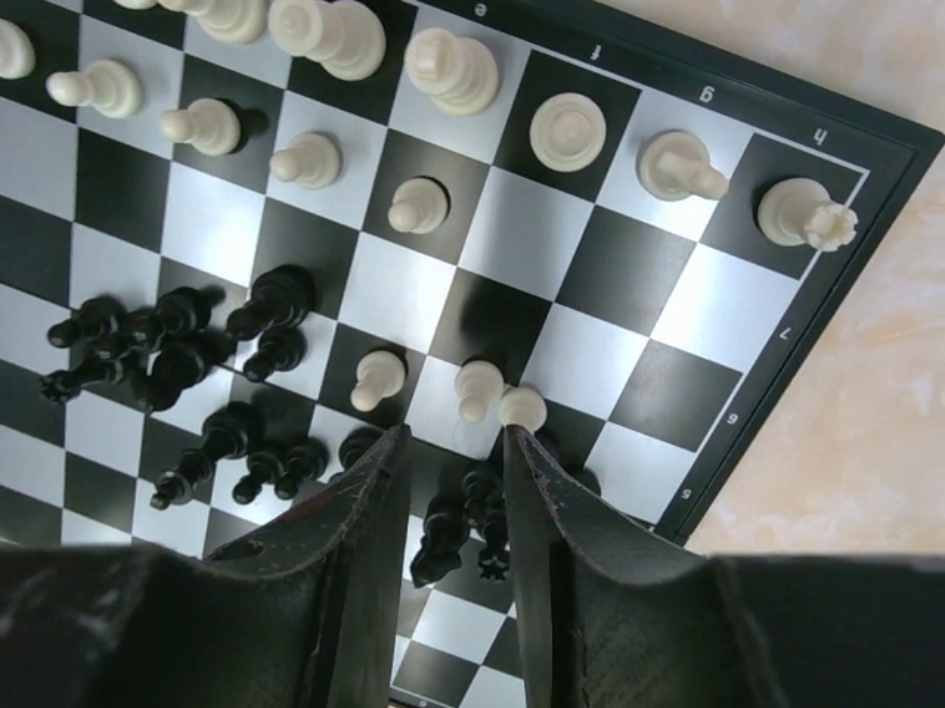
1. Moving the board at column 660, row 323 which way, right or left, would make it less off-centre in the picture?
Left.
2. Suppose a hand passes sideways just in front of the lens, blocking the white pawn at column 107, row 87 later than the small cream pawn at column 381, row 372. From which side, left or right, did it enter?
Right.
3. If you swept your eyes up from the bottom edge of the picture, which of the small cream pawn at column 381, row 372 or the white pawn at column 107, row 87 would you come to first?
The small cream pawn.
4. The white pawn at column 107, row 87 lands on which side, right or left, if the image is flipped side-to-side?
Right.
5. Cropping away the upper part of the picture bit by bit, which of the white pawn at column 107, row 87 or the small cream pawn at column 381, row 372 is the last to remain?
The small cream pawn.
